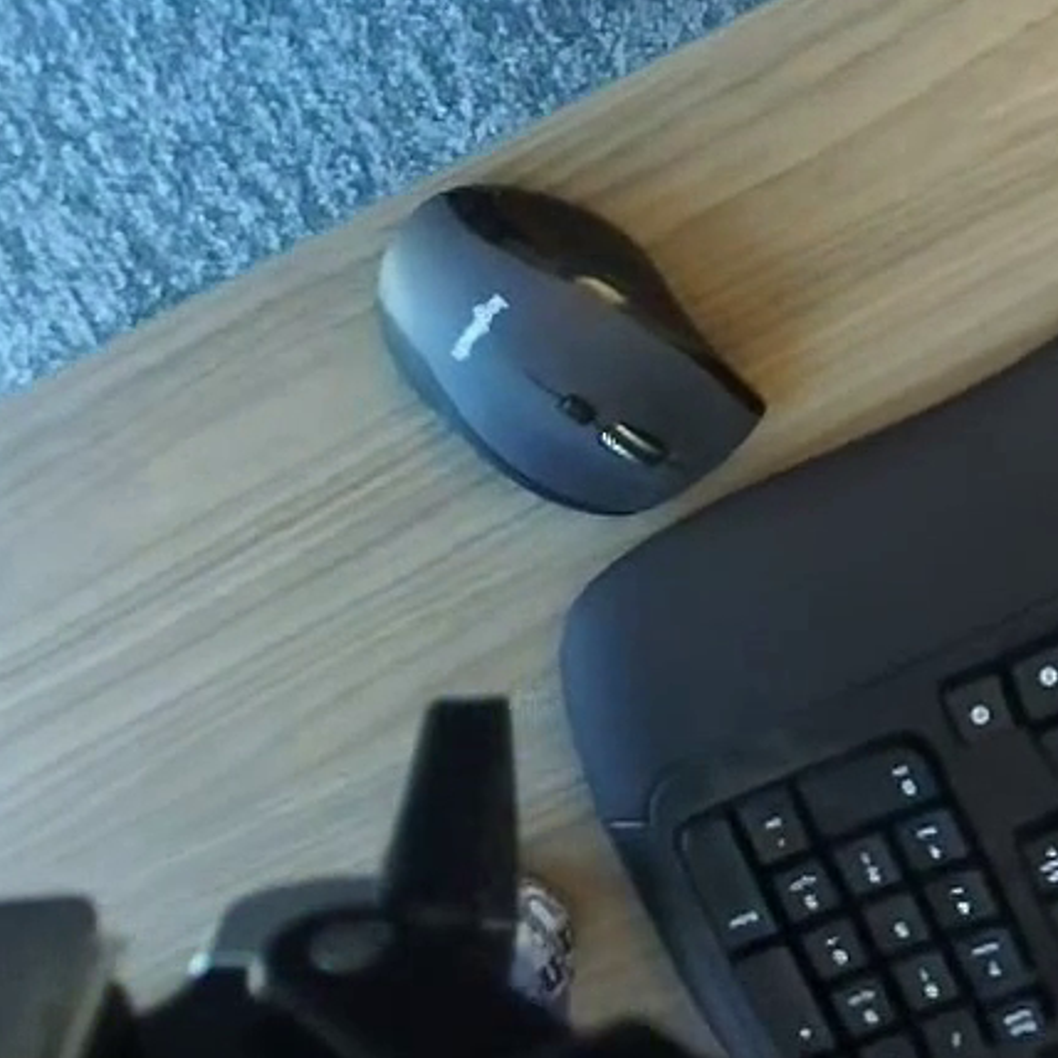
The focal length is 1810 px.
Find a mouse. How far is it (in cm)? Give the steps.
Location: (552, 352)
Endpoints: (418, 210), (690, 483)
Span in the image = sqrt((690 - 418)^2 + (483 - 210)^2) = 385 px
Real span ≈ 10.1 cm
Depth = focal length * real span / span in the image = 1810 * 10.1 / 385 = 47.5 cm
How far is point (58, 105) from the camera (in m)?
1.226
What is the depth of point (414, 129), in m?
1.216
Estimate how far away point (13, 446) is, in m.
0.516
